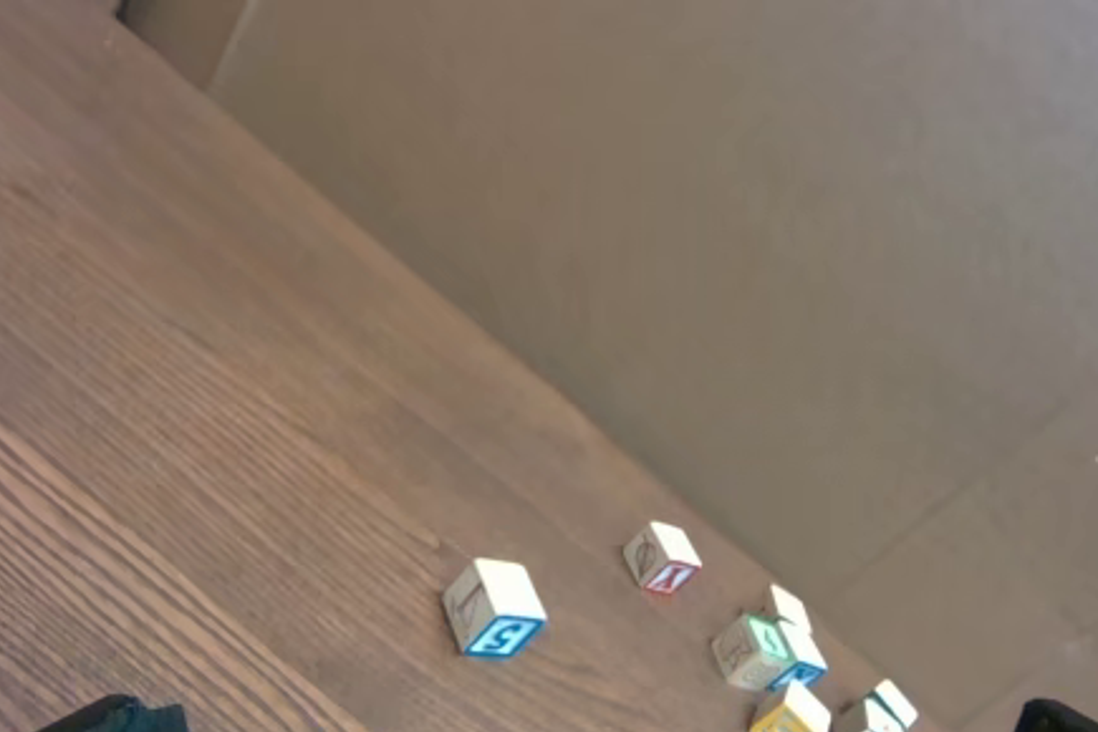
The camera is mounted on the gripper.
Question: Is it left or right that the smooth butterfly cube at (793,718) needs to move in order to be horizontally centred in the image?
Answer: left

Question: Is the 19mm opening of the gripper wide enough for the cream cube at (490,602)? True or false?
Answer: false

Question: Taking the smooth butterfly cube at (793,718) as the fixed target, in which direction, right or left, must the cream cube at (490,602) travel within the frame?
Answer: right

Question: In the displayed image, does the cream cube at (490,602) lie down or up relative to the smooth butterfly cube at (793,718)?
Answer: up

